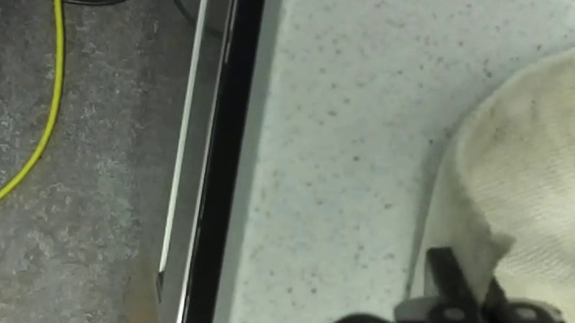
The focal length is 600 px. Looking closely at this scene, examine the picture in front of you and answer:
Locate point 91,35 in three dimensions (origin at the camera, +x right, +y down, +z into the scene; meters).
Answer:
(-0.311, -0.200, 1.008)

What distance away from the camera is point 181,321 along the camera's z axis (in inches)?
8.19

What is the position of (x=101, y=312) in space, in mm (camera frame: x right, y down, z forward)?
(-320, 261, 1044)

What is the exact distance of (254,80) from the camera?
192 mm

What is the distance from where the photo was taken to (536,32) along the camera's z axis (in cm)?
20.7

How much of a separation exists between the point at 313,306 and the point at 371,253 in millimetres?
27

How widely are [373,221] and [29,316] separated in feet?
3.18

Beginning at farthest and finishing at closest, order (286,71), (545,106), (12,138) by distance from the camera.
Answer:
(12,138), (545,106), (286,71)

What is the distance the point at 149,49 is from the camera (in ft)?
3.37

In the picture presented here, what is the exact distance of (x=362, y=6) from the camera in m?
0.19

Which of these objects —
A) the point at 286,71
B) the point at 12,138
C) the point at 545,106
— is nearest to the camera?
the point at 286,71

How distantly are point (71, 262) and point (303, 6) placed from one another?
0.94 metres

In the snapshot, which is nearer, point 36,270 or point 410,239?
point 410,239

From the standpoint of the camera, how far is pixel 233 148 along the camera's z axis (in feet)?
0.65

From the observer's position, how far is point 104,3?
1007mm

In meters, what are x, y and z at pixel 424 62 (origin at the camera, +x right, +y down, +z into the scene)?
(0.045, -0.033, 0.196)

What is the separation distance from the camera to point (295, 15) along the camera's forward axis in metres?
0.18

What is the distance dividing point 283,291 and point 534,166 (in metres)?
0.10

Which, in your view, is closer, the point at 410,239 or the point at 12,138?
the point at 410,239

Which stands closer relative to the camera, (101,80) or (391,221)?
(391,221)

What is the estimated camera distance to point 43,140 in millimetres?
1006

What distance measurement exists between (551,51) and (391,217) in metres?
0.08

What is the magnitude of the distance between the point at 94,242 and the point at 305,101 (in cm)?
92.1
